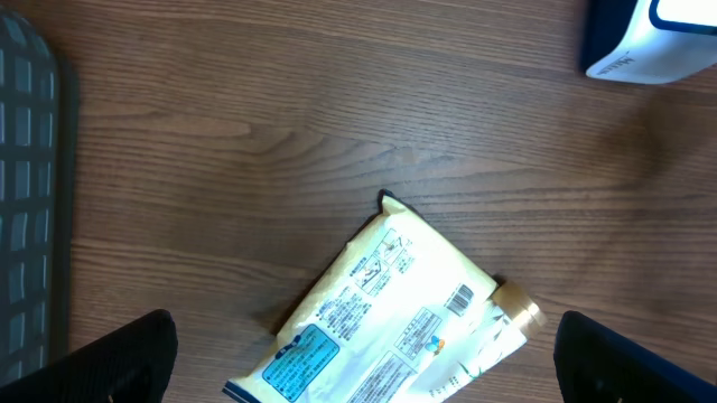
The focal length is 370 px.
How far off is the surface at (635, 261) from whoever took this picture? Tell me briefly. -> 359 mm, roughly.
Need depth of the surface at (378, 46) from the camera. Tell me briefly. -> Depth: 329 mm.
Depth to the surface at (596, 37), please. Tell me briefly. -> Approximately 323 mm.
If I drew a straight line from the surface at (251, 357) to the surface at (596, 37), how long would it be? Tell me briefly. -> They're about 432 mm apart.
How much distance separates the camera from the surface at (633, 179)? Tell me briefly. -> Depth: 352 mm.
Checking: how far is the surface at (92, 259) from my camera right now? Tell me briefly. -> 328 mm, roughly.
